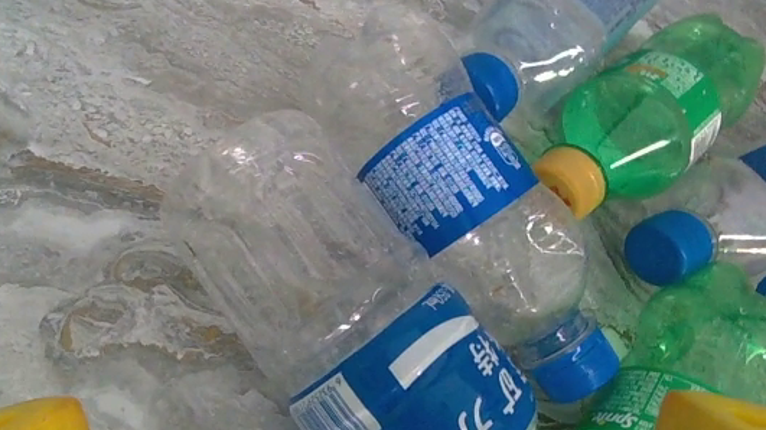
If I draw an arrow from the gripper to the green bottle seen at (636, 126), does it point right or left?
Right
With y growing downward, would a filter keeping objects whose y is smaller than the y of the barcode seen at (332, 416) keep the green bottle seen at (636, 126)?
Yes
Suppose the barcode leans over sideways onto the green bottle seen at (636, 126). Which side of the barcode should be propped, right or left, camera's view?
Right
